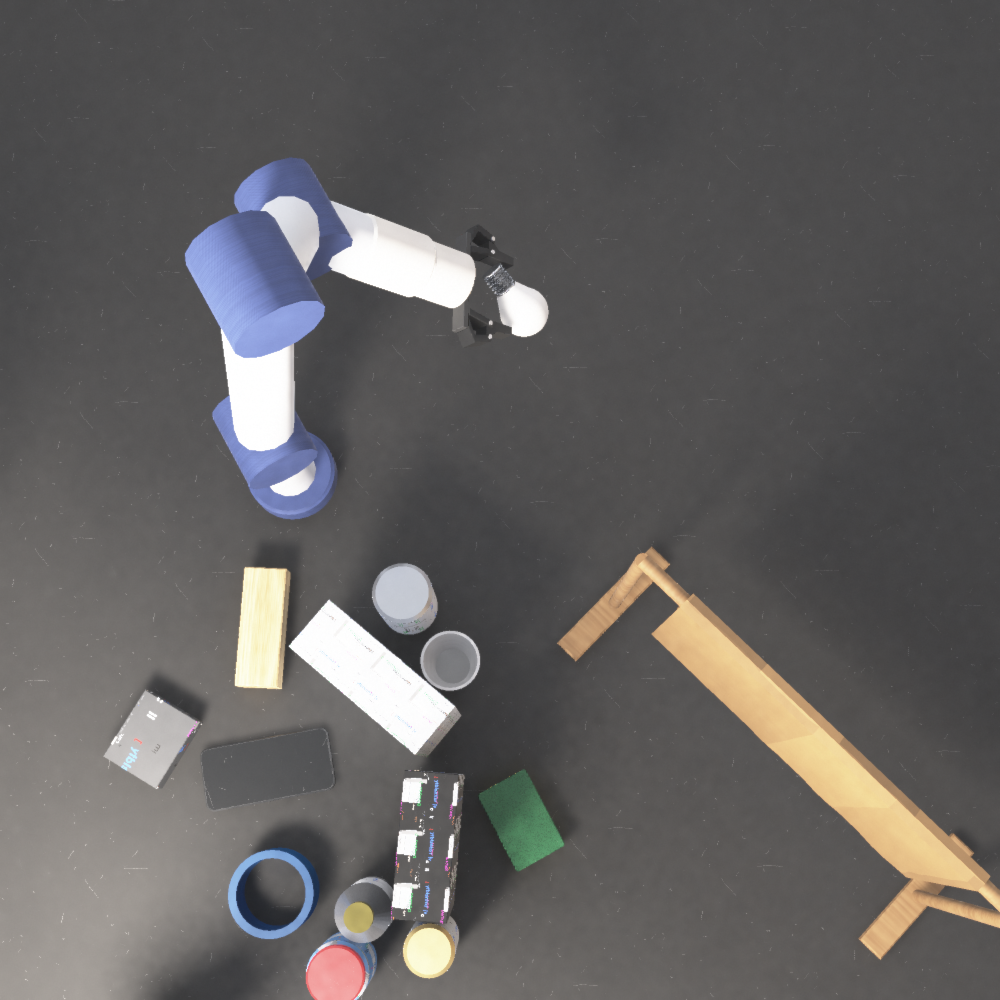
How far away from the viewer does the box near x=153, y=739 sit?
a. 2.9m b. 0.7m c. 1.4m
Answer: c.
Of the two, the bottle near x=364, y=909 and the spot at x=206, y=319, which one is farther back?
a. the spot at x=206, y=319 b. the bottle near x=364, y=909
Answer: a.
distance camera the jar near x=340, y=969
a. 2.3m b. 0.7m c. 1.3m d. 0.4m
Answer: c.
